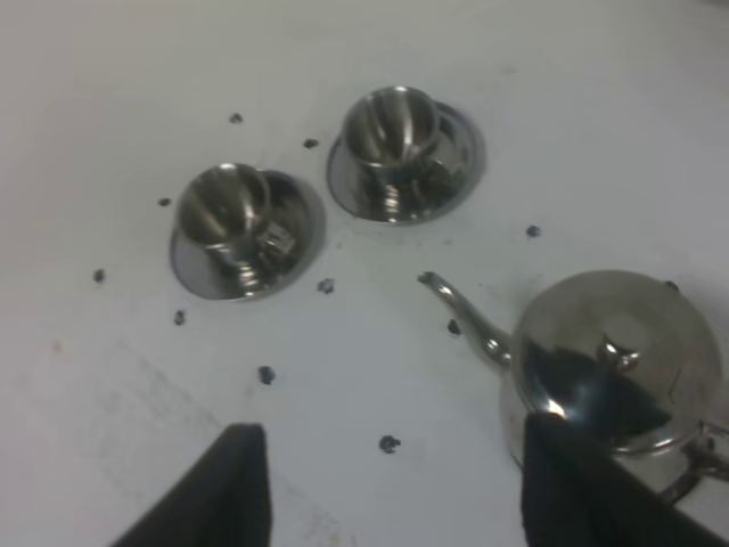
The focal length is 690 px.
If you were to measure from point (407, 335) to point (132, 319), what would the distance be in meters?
0.173

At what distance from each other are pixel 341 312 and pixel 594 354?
17.6cm

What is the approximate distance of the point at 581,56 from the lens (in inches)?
17.42

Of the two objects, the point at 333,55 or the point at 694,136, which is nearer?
the point at 694,136

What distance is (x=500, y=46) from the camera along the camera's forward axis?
1.518ft

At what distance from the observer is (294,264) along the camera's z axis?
1.343 feet

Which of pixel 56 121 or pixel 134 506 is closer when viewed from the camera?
pixel 134 506

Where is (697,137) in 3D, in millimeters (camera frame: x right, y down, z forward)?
(187, -78, 396)

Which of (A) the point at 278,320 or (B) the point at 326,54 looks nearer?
(A) the point at 278,320

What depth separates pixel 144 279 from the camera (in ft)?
1.448

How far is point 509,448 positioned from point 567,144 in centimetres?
18.5

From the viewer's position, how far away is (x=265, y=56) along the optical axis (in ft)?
1.681

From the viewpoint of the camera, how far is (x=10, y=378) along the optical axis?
43.0cm

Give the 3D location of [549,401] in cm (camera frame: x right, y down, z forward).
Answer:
(6.5, 4.5, 25.0)

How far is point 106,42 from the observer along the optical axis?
564 millimetres

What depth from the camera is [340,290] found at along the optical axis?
15.89 inches

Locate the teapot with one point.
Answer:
(615, 359)

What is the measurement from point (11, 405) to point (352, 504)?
22.2 centimetres
